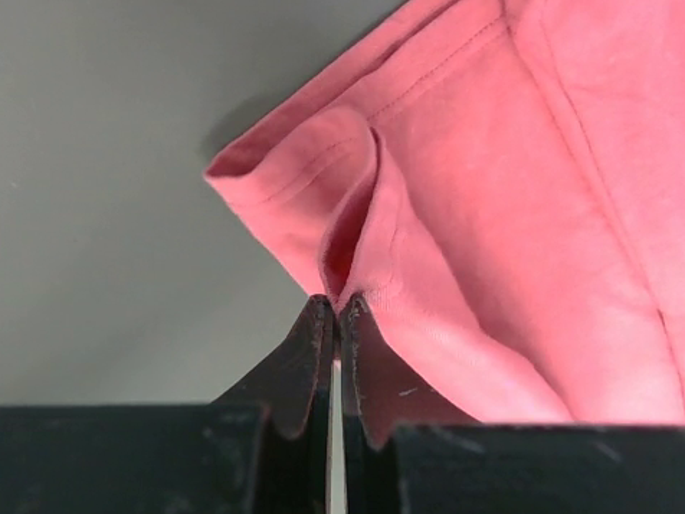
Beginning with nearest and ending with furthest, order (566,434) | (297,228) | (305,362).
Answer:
(566,434), (305,362), (297,228)

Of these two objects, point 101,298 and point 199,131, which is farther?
point 101,298

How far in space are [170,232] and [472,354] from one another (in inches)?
4.90

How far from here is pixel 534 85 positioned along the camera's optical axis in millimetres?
204

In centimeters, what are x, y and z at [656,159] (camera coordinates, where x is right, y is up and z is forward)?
(12.8, 4.0, 22.7)

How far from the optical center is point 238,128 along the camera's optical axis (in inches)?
7.70

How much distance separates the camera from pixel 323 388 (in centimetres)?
8.8

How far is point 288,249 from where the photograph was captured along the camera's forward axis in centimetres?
20.8

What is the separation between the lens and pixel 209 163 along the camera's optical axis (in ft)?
0.66

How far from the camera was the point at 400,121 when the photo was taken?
0.658ft

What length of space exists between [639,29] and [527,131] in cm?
5.1

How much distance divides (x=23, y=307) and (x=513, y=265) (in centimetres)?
20.2

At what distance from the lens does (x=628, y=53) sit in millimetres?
201

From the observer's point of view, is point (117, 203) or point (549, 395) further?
point (549, 395)

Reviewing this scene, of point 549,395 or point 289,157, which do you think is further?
point 549,395

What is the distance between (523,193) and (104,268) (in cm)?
16.8

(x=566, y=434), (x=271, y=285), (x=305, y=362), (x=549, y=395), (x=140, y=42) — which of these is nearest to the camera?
(x=566, y=434)

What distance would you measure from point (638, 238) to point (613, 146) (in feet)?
0.16

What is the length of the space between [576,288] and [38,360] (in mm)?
237

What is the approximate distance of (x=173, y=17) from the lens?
0.17 meters

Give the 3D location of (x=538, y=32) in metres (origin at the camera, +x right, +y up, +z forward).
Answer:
(0.067, 0.077, 0.190)

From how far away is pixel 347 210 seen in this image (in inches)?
6.69

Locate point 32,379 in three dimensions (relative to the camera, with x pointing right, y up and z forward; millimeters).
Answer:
(-132, -52, 237)
